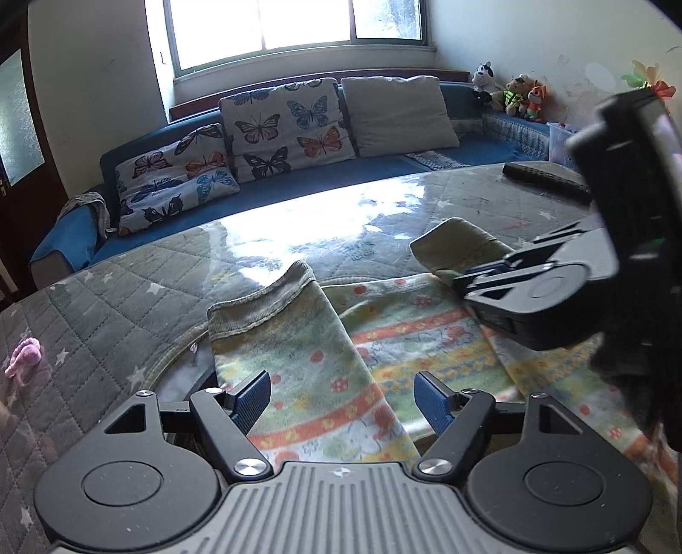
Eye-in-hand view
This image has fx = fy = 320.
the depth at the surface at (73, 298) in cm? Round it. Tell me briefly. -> Looking through the camera, the surface at (73, 298) is about 32cm away.
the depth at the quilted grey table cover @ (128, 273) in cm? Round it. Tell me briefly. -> Looking through the camera, the quilted grey table cover @ (128, 273) is about 34cm away.
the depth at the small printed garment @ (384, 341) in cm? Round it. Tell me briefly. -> Looking through the camera, the small printed garment @ (384, 341) is about 23cm away.
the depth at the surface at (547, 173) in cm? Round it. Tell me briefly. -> Looking through the camera, the surface at (547, 173) is about 43cm away.
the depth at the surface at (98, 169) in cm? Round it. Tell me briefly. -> Looking through the camera, the surface at (98, 169) is about 131cm away.
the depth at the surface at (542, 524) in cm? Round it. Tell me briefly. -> Looking through the camera, the surface at (542, 524) is about 4cm away.
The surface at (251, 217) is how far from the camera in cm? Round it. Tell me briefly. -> The surface at (251, 217) is at a depth of 40cm.
